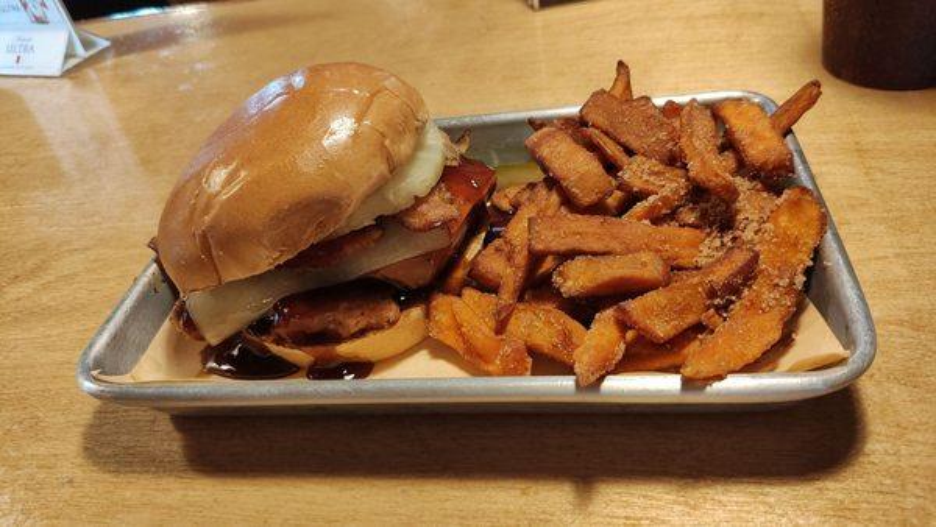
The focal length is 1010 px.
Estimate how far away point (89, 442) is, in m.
0.44
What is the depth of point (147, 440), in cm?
42.7
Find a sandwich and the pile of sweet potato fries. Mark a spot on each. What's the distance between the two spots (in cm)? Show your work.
Sandwich: at (319, 219), depth ≈ 40.3 cm
Pile of sweet potato fries: at (638, 244), depth ≈ 40.0 cm
Offset in the image plane ≈ 12.8 cm
Depth offset = 40.3 - 40.0 = 0.3 cm
Total distance = sqrt(offset in the image plane^2 + depth offset^2) = sqrt(12.8^2 + 0.3^2) = 12.8 cm
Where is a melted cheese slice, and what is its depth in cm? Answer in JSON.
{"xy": [292, 281], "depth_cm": 43.2}
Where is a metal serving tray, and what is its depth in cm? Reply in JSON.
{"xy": [490, 390], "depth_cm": 36.6}
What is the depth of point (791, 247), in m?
0.39
